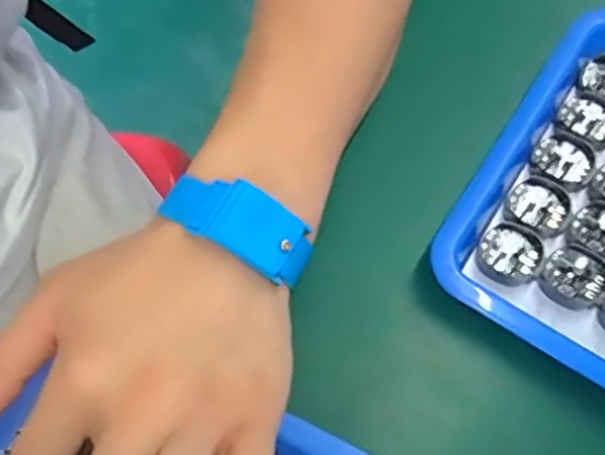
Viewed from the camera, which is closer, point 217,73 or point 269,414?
point 269,414

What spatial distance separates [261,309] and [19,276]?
22.6cm

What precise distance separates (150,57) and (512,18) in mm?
709

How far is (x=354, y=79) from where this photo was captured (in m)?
0.29

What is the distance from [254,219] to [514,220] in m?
0.13

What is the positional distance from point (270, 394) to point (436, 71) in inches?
29.89

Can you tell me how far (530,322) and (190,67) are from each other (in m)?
1.05

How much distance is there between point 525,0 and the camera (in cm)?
78.3

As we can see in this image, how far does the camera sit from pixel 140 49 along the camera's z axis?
124.3cm

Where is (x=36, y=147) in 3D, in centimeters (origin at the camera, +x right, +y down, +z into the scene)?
(-16.9, -5.1, 40.4)

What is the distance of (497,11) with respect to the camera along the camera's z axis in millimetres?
819

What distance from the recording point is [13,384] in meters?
0.24

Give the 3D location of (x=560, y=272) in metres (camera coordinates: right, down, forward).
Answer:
(0.114, 0.020, 0.281)

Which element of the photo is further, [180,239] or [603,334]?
[603,334]

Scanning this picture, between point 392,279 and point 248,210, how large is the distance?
2.167 feet

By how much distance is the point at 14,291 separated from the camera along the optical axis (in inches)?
15.69

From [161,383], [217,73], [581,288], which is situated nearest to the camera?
[161,383]

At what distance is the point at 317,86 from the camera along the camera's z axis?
0.901ft

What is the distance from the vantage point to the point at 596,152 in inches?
11.77

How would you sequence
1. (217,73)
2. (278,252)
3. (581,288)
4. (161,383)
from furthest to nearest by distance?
(217,73), (581,288), (278,252), (161,383)

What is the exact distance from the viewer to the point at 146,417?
8.38 inches

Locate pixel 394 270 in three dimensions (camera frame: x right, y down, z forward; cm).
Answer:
(12.9, 6.0, 88.4)

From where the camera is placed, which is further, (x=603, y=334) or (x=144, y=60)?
(x=144, y=60)
